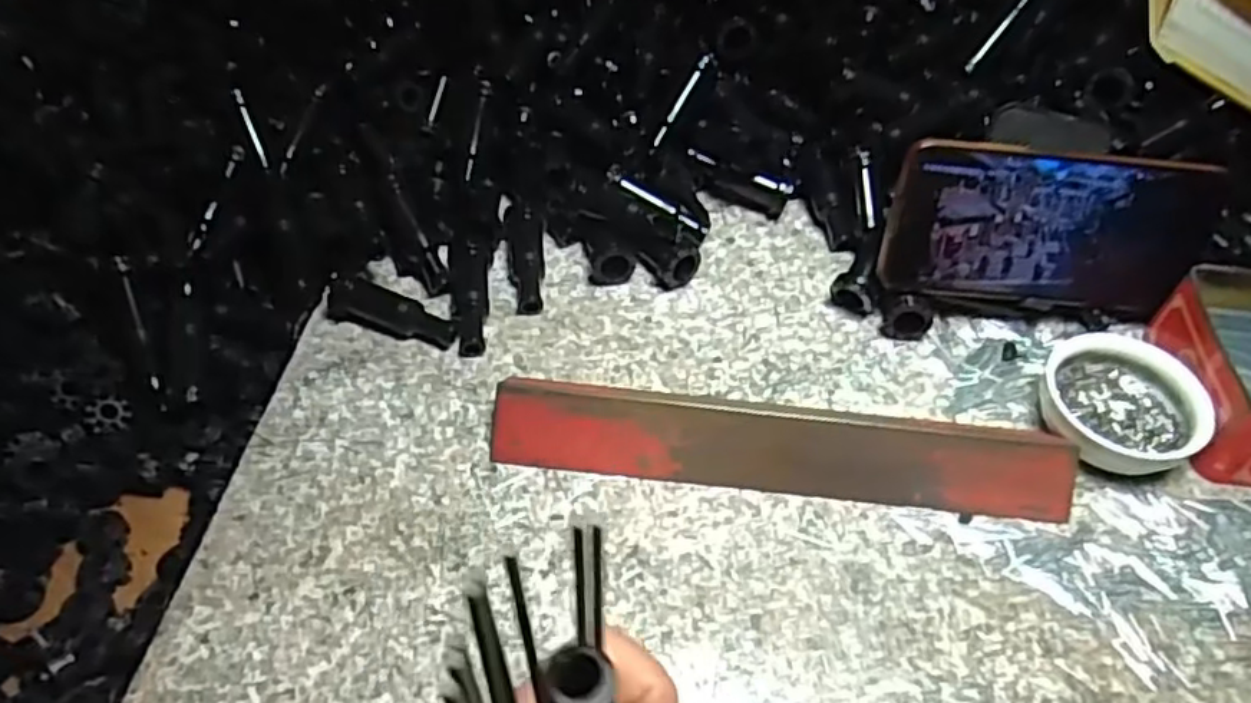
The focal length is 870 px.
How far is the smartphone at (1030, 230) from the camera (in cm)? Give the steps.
Edges: (887, 210), (1207, 243)
True size across the view ≈ 16.4 cm
Size in pixels = √((1207 - 887)² + (243 - 210)²) = 322 px
Depth = focal length × true size / size in pixels = 870 × 16.4 / 322 = 44.3 cm
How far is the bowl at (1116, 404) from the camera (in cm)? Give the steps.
Edges: (1038, 405), (1214, 405)
True size across the view ≈ 8.3 cm
Size in pixels = 1214 - 1038 = 176 px
Depth = focal length × true size / size in pixels = 870 × 8.3 / 176 = 41.0 cm
